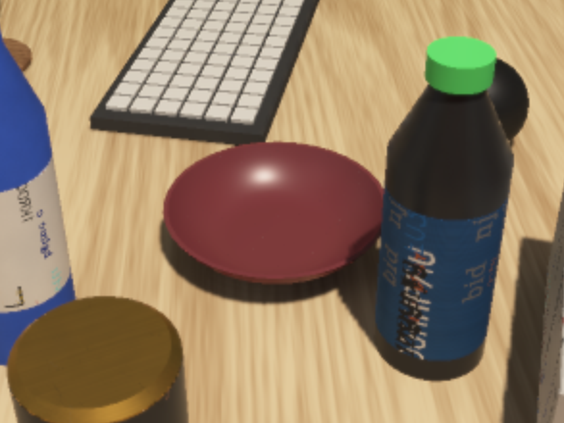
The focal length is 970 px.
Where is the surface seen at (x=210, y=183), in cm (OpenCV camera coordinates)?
(-4.6, -1.8, 62.7)

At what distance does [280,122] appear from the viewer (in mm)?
716

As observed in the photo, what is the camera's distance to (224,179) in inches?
24.90

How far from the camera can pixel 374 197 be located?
60.3 cm

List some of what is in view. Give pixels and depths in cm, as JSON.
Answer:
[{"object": "keyboard", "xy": [222, 43], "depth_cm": 78.3}, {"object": "bowl", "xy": [274, 212], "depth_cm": 62.3}]

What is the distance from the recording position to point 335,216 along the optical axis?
24.27 inches

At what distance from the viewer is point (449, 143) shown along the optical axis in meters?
0.44

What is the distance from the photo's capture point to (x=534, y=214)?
62.8 centimetres

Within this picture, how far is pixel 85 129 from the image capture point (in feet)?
2.33

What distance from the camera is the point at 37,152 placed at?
458 mm
